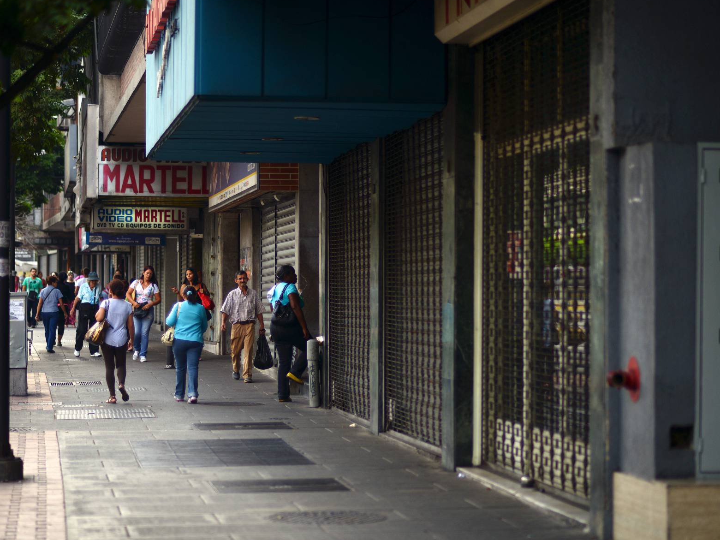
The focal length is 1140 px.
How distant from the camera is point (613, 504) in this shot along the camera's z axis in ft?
22.2

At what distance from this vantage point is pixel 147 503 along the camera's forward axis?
8072mm

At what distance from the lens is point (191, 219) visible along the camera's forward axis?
91.0ft

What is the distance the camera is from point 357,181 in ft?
43.5

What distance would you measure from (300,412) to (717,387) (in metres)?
8.10

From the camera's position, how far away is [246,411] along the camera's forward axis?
46.0ft

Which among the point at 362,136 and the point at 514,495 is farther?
the point at 362,136

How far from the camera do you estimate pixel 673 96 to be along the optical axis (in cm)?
663

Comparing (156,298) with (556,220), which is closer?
(556,220)

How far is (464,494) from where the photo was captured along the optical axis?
8548 mm

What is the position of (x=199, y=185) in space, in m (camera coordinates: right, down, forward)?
(-3.21, -1.69, 22.83)

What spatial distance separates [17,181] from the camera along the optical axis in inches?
1835

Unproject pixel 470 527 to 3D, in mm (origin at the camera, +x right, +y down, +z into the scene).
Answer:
(715, 1662, 7371)

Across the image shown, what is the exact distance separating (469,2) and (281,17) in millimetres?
1634

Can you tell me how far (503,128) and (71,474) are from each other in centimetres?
448

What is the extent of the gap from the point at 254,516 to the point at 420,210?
4140 mm

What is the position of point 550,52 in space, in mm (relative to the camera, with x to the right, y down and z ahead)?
(1364, -1555, 8169)

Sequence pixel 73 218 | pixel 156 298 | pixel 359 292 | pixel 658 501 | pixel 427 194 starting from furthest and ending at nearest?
1. pixel 73 218
2. pixel 156 298
3. pixel 359 292
4. pixel 427 194
5. pixel 658 501

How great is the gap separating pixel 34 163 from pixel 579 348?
13.7 metres

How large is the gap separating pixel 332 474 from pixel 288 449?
1437 mm

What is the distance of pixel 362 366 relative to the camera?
13.0 meters

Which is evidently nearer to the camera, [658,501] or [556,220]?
[658,501]

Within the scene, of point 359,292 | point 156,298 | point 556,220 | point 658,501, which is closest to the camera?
point 658,501
